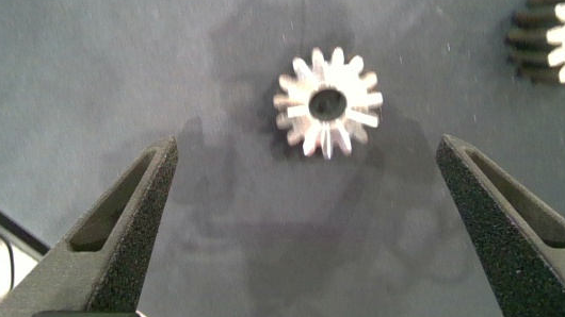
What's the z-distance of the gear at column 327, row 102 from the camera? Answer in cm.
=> about 13.9 cm
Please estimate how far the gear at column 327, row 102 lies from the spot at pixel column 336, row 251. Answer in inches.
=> about 3.4 in
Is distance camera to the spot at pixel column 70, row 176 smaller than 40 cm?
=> yep
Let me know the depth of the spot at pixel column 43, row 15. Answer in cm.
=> about 15.1 cm
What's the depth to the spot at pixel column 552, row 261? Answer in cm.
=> about 7.4 cm
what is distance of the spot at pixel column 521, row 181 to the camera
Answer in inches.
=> about 6.6 in
